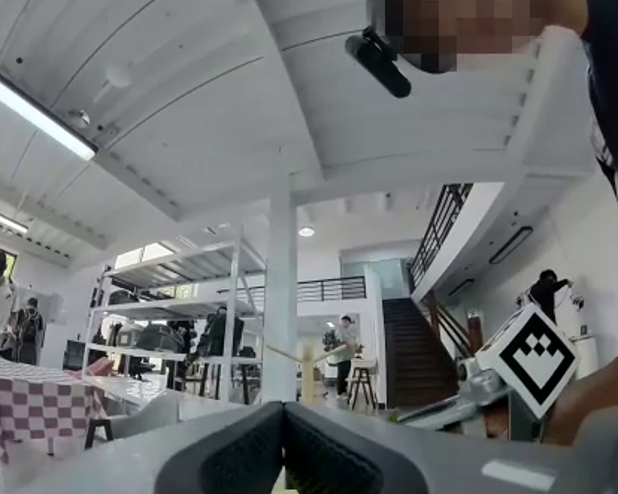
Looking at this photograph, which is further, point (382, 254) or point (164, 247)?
point (382, 254)

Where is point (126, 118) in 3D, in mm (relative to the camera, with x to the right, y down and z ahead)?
(-1585, -1260, 1592)

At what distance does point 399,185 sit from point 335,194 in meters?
0.67

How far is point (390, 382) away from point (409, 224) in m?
6.64

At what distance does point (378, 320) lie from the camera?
339.5cm

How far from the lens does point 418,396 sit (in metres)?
3.36

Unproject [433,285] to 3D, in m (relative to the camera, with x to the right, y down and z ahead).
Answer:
(2.983, 0.828, 5.043)

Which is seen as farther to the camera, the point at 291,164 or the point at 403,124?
the point at 291,164

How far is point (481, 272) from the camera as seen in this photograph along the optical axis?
4923 millimetres

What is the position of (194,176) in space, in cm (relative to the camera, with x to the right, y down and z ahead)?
(-127.1, -84.4, 239.2)

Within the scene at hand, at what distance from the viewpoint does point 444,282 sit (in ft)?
17.44

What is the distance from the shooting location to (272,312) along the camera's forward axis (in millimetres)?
1767

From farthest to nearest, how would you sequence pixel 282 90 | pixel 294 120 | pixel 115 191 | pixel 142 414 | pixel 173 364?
pixel 173 364 > pixel 115 191 > pixel 294 120 > pixel 282 90 > pixel 142 414

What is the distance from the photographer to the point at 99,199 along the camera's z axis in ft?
7.77

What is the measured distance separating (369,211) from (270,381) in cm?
797.5

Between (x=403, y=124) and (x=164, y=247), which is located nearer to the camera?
(x=403, y=124)

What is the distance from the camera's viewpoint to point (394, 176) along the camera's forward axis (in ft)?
7.53

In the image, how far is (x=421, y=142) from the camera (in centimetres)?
215.5

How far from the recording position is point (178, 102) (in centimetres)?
161.1

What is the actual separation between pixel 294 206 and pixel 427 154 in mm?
1542

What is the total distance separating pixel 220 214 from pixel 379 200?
21.707ft

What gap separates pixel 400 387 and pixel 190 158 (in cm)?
476.0

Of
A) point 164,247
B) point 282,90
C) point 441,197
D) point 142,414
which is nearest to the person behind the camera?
point 142,414
